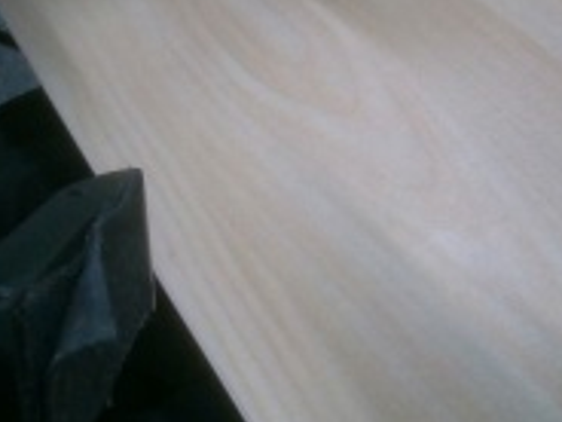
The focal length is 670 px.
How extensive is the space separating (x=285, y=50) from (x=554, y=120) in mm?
76

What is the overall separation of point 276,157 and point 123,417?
164 millimetres

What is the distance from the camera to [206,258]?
16.2 centimetres

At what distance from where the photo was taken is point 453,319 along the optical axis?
139mm

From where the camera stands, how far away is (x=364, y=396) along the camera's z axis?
0.14 m

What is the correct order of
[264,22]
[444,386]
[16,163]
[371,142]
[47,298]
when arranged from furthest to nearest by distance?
[16,163], [264,22], [371,142], [444,386], [47,298]

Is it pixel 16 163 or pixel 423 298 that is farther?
pixel 16 163

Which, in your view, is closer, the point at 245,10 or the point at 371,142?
the point at 371,142

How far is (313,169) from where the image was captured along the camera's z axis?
0.17 meters

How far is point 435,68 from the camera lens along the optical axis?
0.17 meters

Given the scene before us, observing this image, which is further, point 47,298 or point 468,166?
point 468,166

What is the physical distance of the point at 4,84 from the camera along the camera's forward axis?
1199 mm

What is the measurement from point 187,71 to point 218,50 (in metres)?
0.01

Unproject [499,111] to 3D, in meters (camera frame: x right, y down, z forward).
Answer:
(0.054, -0.024, 0.158)

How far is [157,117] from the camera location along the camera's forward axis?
0.611 feet

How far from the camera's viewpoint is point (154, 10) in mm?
207

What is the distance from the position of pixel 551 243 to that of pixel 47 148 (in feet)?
0.93

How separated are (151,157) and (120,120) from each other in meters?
0.02

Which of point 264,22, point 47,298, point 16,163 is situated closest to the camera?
point 47,298

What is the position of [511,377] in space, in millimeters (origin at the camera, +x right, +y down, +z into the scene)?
(46, 33, 131)

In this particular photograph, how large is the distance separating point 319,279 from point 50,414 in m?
0.09

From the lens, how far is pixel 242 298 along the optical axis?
0.508 feet

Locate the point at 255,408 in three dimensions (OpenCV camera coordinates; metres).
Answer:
(-0.005, 0.041, 0.143)
